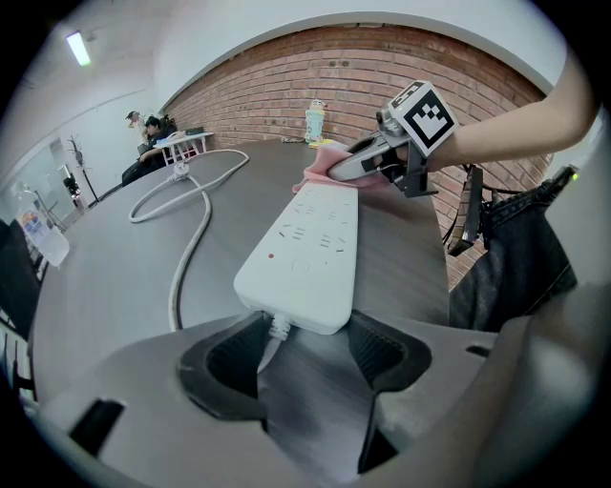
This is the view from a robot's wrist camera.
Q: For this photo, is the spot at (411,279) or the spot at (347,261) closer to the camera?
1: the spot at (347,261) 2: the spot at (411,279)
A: 1
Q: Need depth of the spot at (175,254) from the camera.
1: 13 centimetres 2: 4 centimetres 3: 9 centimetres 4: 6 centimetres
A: 1
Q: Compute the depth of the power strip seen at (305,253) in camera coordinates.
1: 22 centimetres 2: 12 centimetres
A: 2
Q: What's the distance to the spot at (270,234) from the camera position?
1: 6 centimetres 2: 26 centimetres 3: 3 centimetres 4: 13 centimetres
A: 4
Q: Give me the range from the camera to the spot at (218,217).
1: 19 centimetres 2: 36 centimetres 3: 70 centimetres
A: 1
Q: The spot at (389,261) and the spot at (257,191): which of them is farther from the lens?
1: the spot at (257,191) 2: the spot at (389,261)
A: 1
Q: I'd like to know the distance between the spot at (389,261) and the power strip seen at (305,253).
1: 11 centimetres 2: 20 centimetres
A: 1
